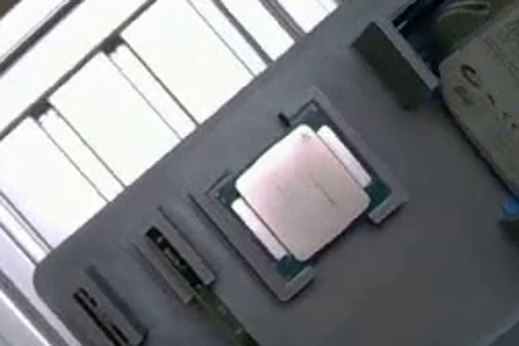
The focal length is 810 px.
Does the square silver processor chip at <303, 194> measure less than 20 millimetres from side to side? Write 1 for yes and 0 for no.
0
